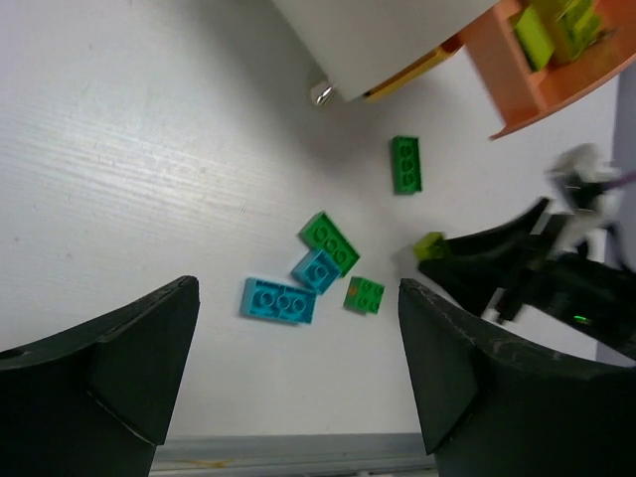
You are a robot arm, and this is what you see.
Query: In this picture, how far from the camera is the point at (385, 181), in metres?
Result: 0.44 metres.
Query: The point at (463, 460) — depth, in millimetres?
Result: 86 millimetres.
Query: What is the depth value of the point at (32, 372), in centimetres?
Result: 6 centimetres.
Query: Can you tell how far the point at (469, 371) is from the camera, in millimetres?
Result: 81 millimetres.
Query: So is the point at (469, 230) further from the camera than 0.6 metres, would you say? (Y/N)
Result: N.
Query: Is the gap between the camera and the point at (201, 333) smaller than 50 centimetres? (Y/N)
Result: Y.
